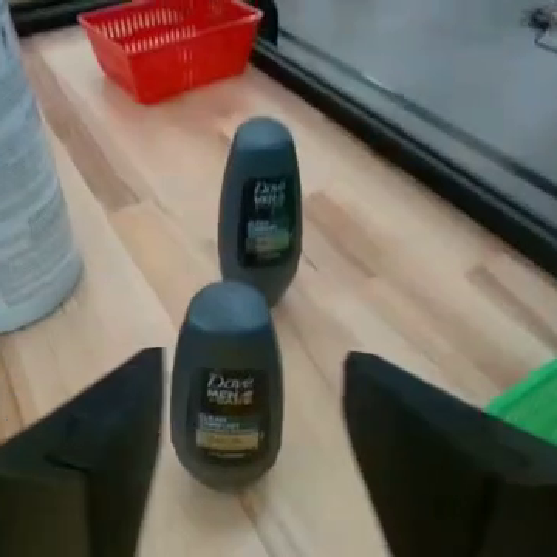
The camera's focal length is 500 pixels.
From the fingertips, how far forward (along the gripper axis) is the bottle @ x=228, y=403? Roughly 55 mm.
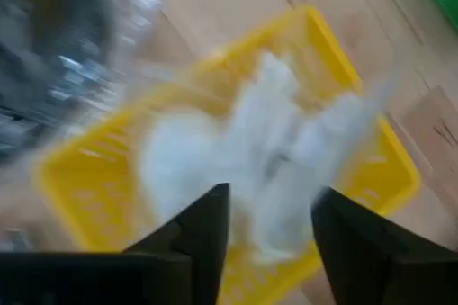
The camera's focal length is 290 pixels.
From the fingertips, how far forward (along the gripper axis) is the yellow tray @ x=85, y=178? Roughly 26 mm.
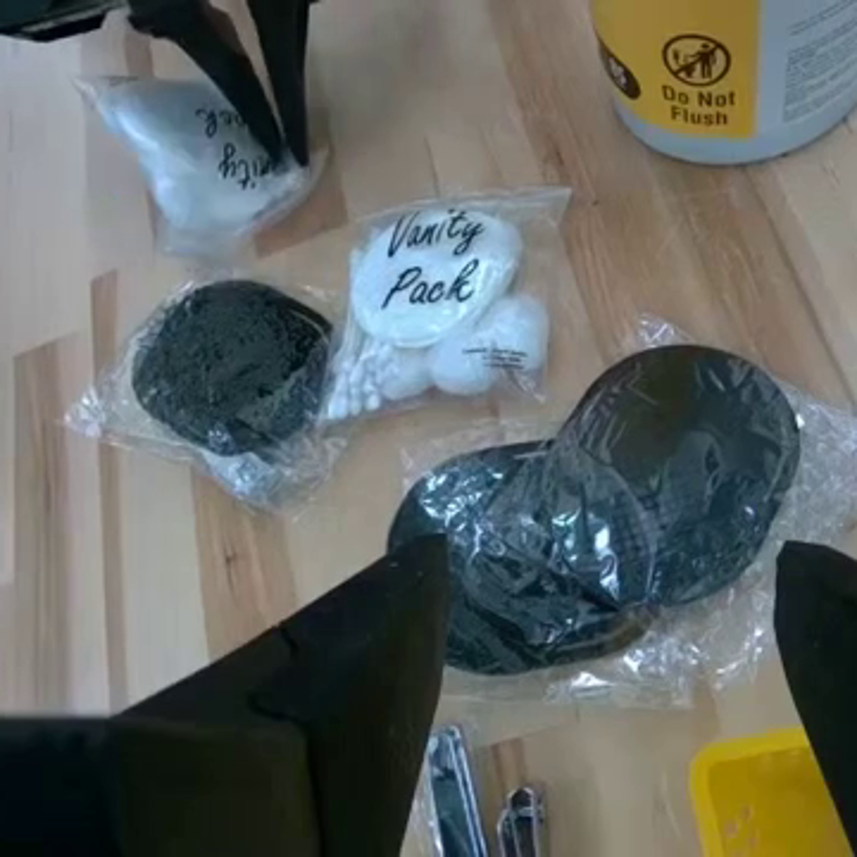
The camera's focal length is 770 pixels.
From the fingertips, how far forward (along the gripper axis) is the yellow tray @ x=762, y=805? Roughly 76 mm.
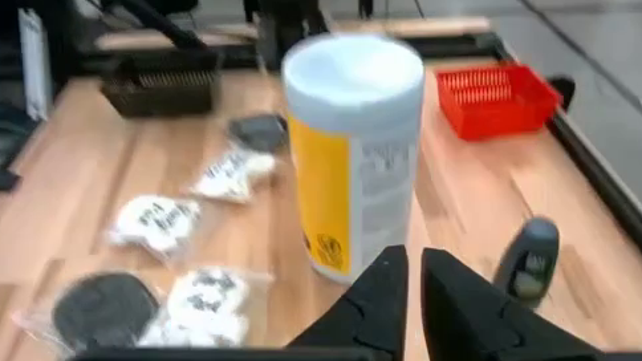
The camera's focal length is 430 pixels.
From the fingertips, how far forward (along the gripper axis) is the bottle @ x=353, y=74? Roughly 220 mm.
